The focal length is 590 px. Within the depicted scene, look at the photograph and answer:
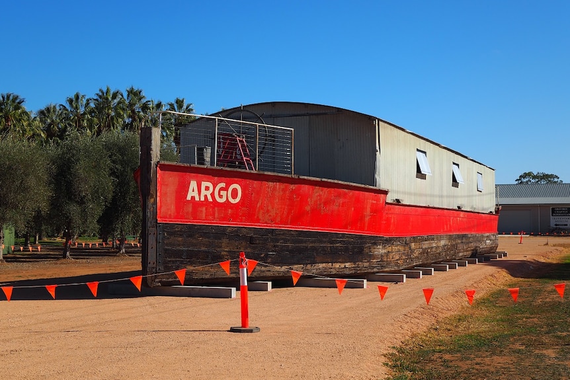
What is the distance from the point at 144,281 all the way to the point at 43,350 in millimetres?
4445

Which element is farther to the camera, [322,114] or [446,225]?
[446,225]

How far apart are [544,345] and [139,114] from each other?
43.8 m

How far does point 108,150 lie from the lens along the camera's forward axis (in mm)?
30047

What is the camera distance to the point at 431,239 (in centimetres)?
1859

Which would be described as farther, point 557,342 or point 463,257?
point 463,257

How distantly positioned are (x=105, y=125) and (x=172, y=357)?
136ft

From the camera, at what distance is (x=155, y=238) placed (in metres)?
11.1

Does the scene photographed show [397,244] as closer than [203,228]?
No

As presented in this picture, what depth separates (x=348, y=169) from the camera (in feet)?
50.2

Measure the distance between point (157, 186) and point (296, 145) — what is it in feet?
17.6

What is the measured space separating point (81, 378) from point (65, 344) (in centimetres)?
177

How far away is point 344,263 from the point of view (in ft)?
45.7

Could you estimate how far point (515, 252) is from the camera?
30750mm

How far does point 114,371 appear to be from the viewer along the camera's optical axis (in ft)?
19.2

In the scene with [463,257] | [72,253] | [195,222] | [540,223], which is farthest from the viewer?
[540,223]

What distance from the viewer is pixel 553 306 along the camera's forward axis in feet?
37.4

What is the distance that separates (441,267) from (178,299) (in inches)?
412

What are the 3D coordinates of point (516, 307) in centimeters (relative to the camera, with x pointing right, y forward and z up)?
(456, 1161, -232)

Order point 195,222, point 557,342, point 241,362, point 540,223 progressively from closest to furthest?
point 241,362 → point 557,342 → point 195,222 → point 540,223

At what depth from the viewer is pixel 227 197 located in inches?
466

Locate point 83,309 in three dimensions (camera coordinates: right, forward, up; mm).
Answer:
(-3529, 10320, -2098)

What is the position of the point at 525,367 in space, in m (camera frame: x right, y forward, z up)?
(2.63, 6.44, -1.95)
